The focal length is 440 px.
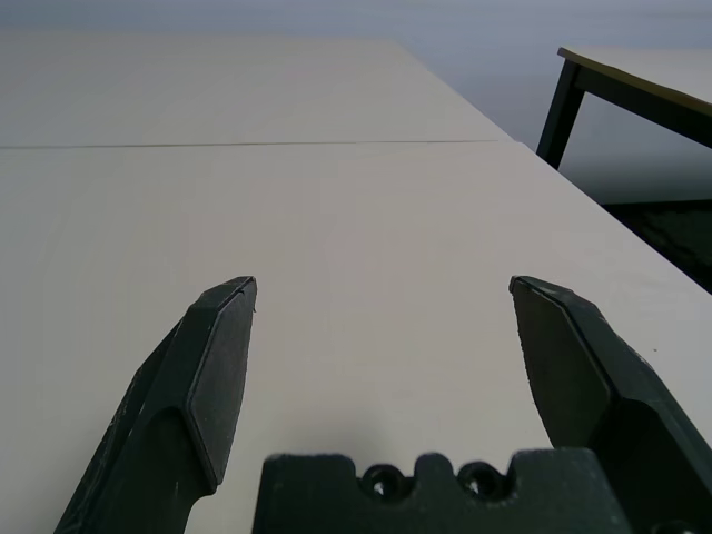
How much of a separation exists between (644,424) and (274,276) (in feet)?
0.731

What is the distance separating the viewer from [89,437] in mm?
179

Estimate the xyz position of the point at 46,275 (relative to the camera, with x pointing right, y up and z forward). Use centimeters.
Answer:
(-18.2, -0.4, 26.4)

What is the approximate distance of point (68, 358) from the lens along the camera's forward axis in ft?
0.698

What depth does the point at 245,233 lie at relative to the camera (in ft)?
1.025

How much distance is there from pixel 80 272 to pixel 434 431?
0.741 ft

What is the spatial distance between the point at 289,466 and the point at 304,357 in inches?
6.34

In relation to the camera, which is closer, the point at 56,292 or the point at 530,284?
the point at 530,284

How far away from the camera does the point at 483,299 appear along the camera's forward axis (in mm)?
265

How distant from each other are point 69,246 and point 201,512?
212 millimetres

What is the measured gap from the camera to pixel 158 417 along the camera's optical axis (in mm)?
75

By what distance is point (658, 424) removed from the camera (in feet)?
0.235

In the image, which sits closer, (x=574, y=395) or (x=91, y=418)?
(x=574, y=395)

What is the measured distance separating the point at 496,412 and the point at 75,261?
262mm

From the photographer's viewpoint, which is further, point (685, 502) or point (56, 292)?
point (56, 292)

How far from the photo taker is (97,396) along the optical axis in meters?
0.196

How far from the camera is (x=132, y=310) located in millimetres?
241

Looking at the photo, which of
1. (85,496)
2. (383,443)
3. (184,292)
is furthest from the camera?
(184,292)

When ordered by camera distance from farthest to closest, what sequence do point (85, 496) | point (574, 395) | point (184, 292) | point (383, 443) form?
point (184, 292) > point (383, 443) > point (574, 395) > point (85, 496)

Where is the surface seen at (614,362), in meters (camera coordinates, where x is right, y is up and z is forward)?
(0.051, -0.018, 0.082)

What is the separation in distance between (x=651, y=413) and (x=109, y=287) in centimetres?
26.5

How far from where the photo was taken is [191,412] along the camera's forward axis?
78mm

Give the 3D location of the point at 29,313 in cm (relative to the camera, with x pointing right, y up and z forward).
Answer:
(-17.3, -2.5, 23.7)
